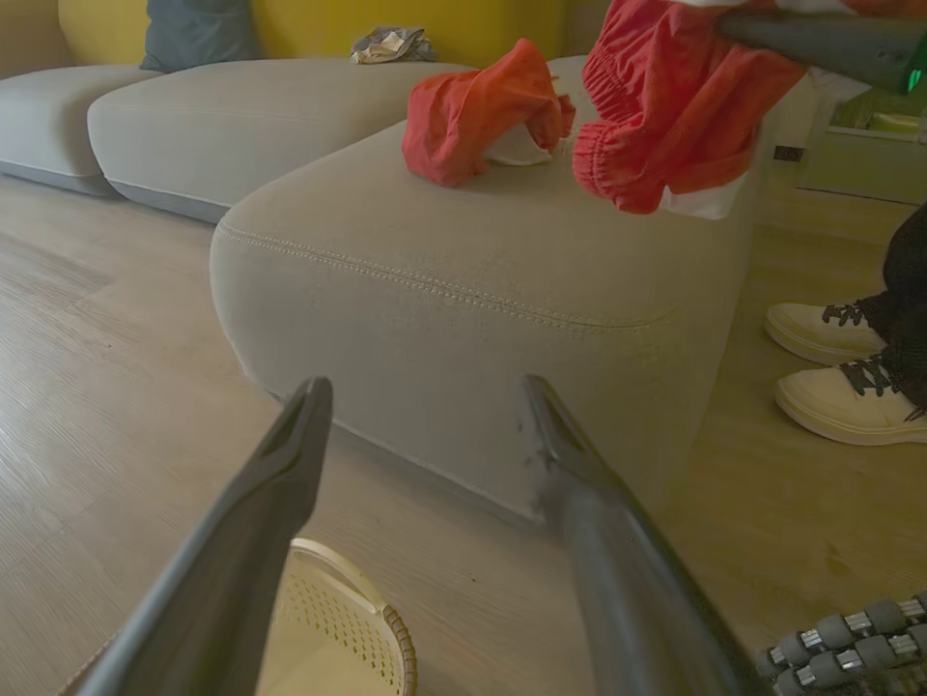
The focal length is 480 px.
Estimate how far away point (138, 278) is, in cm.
114.7
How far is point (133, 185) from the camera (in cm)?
135.2
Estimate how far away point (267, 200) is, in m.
0.55
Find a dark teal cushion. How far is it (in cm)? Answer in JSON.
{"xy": [203, 32], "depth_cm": 144.4}
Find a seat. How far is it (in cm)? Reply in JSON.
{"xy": [18, 117], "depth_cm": 149.8}
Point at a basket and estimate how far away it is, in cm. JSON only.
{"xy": [340, 651], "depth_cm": 47.6}
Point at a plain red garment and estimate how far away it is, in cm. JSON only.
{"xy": [464, 104], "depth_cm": 42.4}
